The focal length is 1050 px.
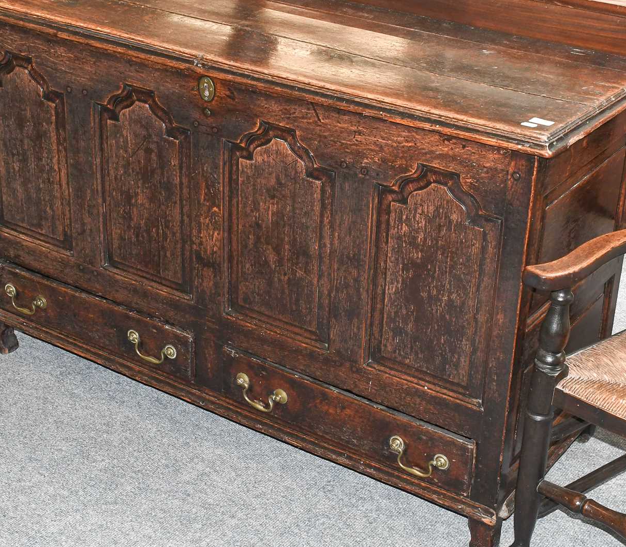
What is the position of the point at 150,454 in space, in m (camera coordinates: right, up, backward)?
(-0.39, -0.44, -2.55)

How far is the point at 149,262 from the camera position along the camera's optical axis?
2.50 m

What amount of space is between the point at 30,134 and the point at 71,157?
141 mm

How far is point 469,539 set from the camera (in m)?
2.32

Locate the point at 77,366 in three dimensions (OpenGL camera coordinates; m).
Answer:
(-0.65, -0.26, -2.89)

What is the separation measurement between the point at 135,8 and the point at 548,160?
1091 mm

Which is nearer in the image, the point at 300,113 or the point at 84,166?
the point at 300,113

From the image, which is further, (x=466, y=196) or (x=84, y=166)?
(x=84, y=166)

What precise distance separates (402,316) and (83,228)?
0.88 m

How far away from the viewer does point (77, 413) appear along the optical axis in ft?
8.83

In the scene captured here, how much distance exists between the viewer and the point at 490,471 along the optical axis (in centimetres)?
214

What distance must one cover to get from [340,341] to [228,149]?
0.47 m

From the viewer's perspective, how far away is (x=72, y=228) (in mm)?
2592

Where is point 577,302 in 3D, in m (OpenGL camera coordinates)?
(0.57, -0.06, -2.27)

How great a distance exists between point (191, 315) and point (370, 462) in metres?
0.54

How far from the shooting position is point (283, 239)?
2.24 m

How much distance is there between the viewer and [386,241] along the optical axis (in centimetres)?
210

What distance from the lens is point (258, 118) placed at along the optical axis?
2.16 m

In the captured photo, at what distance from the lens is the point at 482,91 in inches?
80.0

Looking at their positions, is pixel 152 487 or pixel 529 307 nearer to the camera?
pixel 529 307

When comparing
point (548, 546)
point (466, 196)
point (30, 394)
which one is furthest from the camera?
point (30, 394)

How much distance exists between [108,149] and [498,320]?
3.31 ft

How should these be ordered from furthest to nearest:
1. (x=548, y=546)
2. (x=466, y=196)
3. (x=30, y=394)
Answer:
(x=30, y=394) → (x=548, y=546) → (x=466, y=196)
